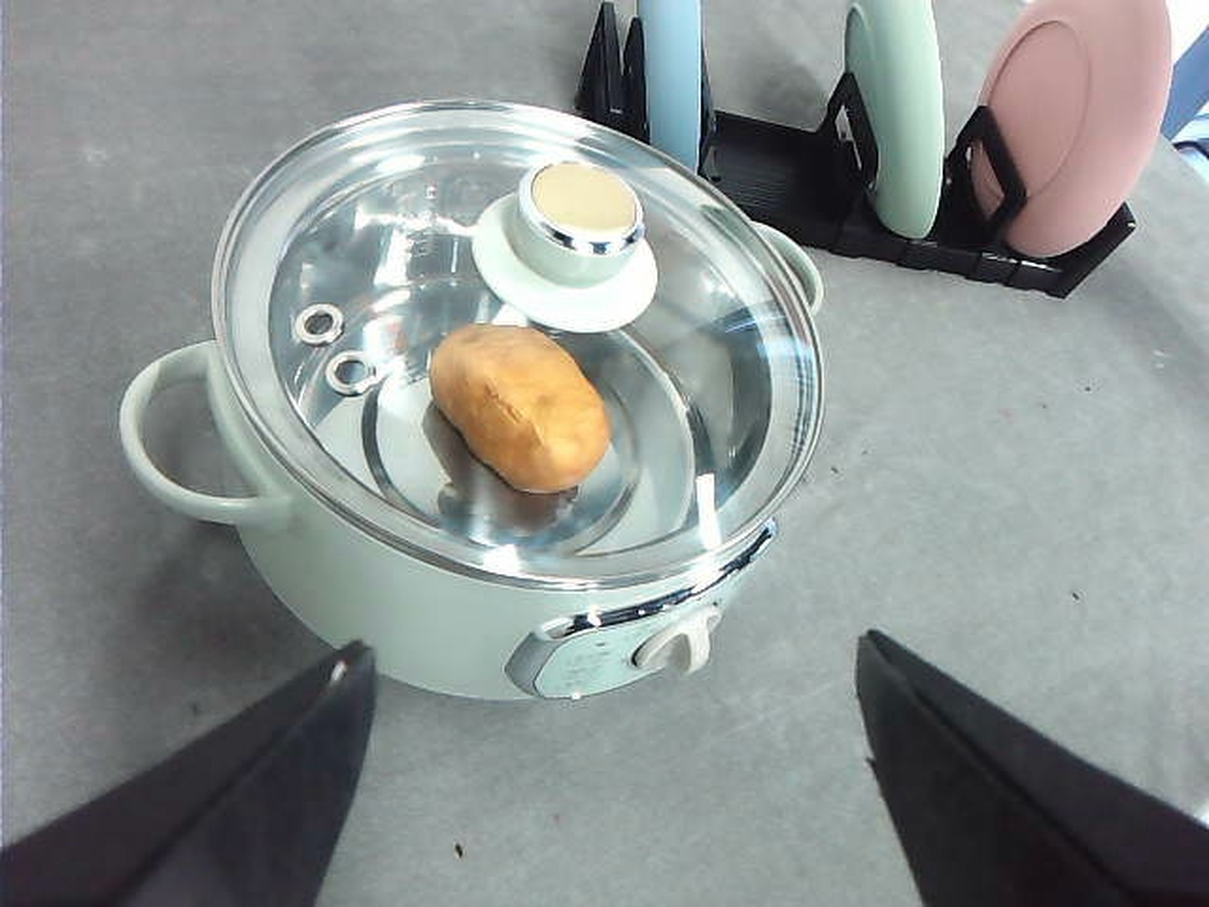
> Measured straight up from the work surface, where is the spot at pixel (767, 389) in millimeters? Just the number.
121
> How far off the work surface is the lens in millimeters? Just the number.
396
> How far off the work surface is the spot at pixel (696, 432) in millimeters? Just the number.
55
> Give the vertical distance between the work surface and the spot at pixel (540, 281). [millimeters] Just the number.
175
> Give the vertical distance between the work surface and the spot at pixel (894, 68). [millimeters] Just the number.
141
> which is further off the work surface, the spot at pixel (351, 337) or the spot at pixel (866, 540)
spot at pixel (351, 337)
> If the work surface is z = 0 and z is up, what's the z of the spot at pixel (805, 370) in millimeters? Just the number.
135
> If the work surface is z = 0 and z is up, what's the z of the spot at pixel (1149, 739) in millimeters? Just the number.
0
